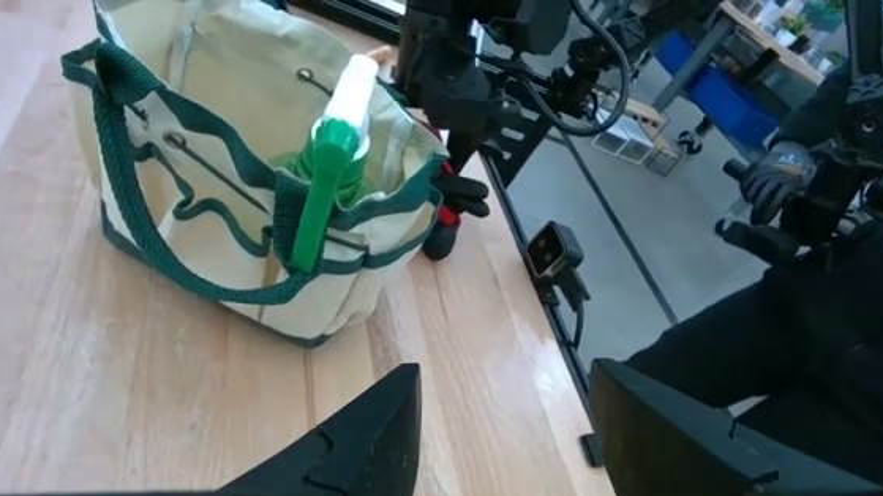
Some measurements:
Input: Tell me how much farther the gripper must advance to line up with the beige gardening bag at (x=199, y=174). Tell me briefly.
Output: Approx. 14.8 centimeters.
Input: How should the TCP move vertically in its camera image, up or down, to point straight at the beige gardening bag? Tell me briefly.
Output: Direction: up.
Input: Where does the beige gardening bag sit, left or right, with respect to the gripper? Tell me briefly.
Output: My answer: left.
